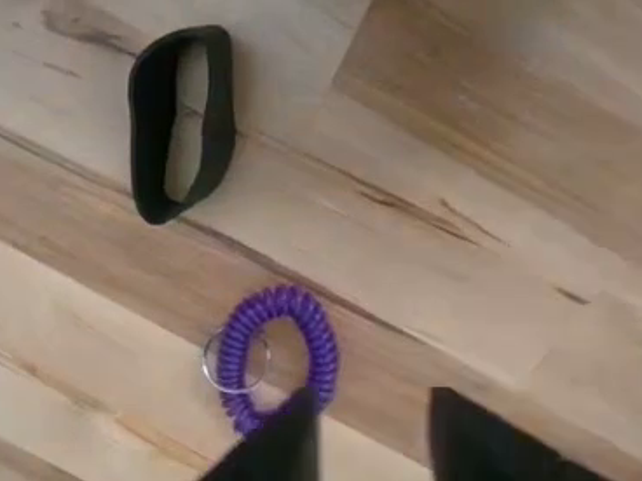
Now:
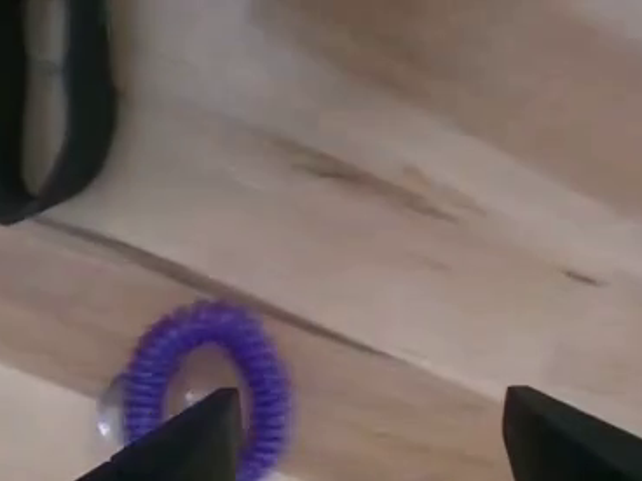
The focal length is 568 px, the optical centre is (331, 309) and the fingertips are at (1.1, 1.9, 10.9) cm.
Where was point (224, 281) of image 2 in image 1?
[298, 271]
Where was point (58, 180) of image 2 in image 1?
[190, 193]
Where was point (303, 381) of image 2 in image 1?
[349, 349]
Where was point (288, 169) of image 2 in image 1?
[353, 195]
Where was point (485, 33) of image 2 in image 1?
[513, 109]
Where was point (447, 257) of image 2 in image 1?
[466, 270]
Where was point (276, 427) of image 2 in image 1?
[327, 382]
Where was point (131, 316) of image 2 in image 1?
[230, 289]
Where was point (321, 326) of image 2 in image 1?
[366, 311]
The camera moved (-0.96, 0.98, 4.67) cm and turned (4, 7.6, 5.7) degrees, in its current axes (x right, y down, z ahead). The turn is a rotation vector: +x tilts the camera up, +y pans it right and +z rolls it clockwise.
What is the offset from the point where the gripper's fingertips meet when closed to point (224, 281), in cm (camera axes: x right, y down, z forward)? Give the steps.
Same point in image 1: (298, 271)
Lens distortion: small
With the camera's turn undone = (298, 271) rotated by (-4, -7.6, -5.7) degrees = (220, 318)
Disparity in y = 318 - 281 = 37 px
Pixels from centre = 318 - 309 = 9 px
Depth = (focal length * move down - pixels from centre * move ahead) / disparity = (568 * 0.98 - 9 * 4.67) / 37 = (556.64 - 42.03) / 37 = 514.61 / 37 = 13.9 cm
Right of the camera = (x - centre x) * depth / focal length = (224 - 331) * 13.9 / 568 = -2.6 cm
Down from the camera = (y - centre y) * depth / focal length = (281 - 309) * 13.9 / 568 = -0.7 cm
From the fingertips = (right, down, depth) - fingertips = (-2.6, -0.7, 13.9) - (1.1, 1.9, 10.9) = (-3.7, -2.6, 3.0) cm
If I closed now, would that point be between the fingertips? no
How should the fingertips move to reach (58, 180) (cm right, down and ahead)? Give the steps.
Same point in image 1: (190, 193)
Lens distortion: small
With the camera's turn undone = (190, 193) rotated by (-4, -7.6, -5.7) degrees = (100, 248)
Disparity in y = 248 - 180 = 68 px
Pixels from centre = 248 - 309 = -61 px
Depth = (focal length * move down - pixels from centre * move ahead) / disparity = (568 * 0.98 - (-61) * 4.67) / 68 = (556.64 - (-284.87)) / 68 = 841.51 / 68 = 12.4 cm
Right of the camera = (x - centre x) * depth / focal length = (58 - 331) * 12.4 / 568 = -6.0 cm
Down from the camera = (y - centre y) * depth / focal length = (180 - 309) * 12.4 / 568 = -2.8 cm
From the fingertips = (right, down, depth) - fingertips = (-6.0, -2.8, 12.4) - (1.1, 1.9, 10.9) = (-7.1, -4.7, 1.5) cm
If I closed now, would that point be between the fingertips? no
